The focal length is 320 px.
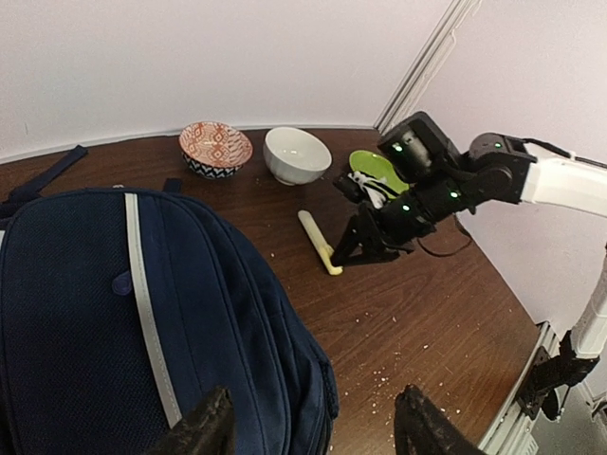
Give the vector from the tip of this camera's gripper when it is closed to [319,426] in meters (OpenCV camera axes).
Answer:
(0.005, 0.091, 0.122)

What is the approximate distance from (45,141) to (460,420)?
795 millimetres

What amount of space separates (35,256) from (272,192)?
1.312 feet

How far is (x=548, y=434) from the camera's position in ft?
1.393

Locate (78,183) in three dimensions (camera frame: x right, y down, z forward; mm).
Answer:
(-343, -79, 379)

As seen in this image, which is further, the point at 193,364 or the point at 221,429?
the point at 193,364

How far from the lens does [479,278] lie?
63.0 cm

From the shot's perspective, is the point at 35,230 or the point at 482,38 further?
the point at 482,38

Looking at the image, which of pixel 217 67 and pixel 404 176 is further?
pixel 217 67

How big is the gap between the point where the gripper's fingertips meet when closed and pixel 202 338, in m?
0.121

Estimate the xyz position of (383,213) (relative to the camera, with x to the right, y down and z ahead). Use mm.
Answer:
(90, -29, 392)

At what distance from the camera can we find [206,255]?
21.9 centimetres

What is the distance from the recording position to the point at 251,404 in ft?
0.607

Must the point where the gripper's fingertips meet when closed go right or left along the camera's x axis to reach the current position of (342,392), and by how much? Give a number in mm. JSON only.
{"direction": "right", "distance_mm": 37}

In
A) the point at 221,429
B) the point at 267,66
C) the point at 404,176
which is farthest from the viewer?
the point at 267,66

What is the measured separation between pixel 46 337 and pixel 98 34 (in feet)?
1.385

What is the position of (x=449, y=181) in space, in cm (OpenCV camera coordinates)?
(15.6, -6.3, 33.7)

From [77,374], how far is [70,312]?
0.039 m

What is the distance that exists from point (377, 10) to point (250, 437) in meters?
0.744

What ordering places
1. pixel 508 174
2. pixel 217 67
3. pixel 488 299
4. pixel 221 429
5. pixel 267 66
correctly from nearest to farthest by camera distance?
pixel 221 429
pixel 508 174
pixel 217 67
pixel 267 66
pixel 488 299

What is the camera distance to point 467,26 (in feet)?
2.098

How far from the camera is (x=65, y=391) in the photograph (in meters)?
0.128

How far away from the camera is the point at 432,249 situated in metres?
0.619

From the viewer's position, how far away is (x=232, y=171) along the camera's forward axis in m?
0.459

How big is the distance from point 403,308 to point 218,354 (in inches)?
14.31

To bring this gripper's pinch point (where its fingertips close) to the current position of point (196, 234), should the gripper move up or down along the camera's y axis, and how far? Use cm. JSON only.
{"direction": "up", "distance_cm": 5.5}

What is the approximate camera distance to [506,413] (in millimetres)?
428
